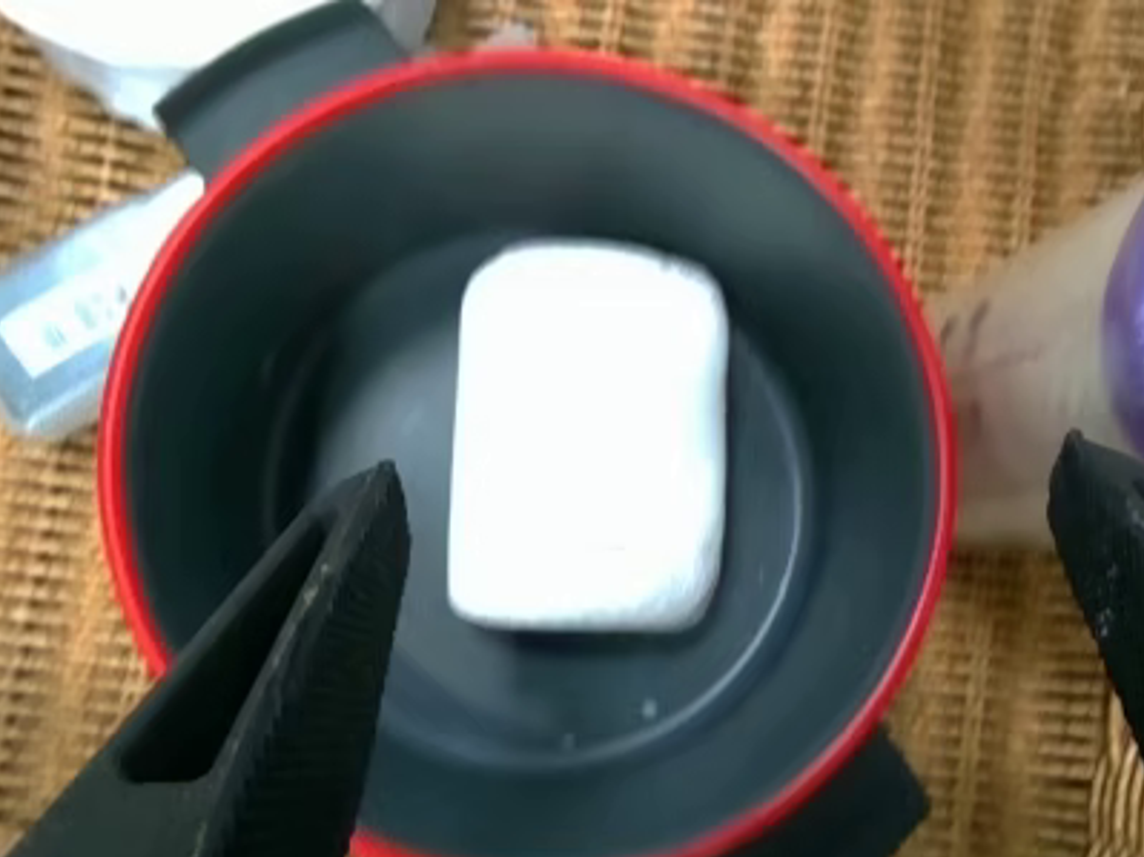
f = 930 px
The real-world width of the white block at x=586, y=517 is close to 5.2cm.
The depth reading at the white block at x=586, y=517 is 17.8cm.
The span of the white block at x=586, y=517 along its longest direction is 7.5cm.
